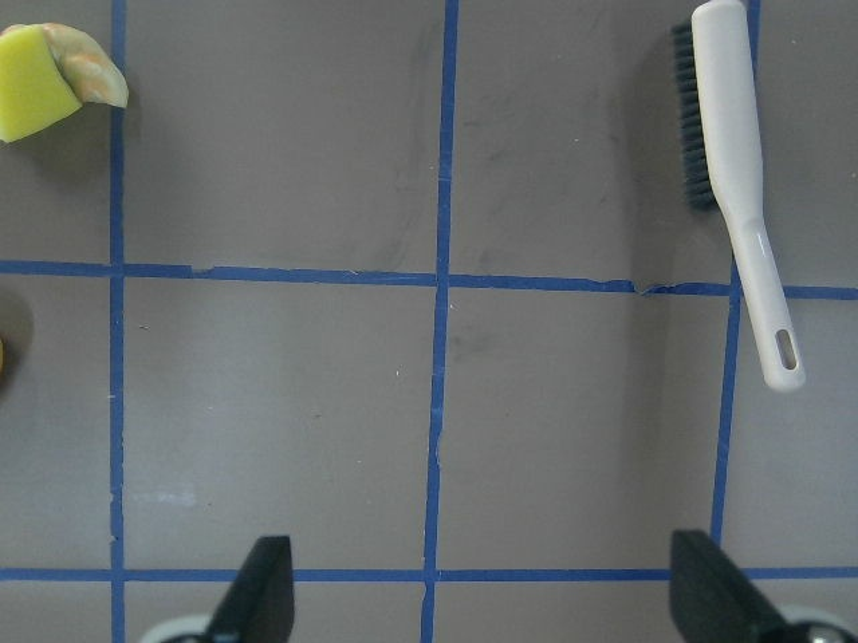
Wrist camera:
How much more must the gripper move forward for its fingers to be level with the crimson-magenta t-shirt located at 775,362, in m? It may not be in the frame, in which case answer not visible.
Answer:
not visible
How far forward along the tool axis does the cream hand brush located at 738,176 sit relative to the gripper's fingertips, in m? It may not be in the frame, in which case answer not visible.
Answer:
About 0.290 m, forward only.
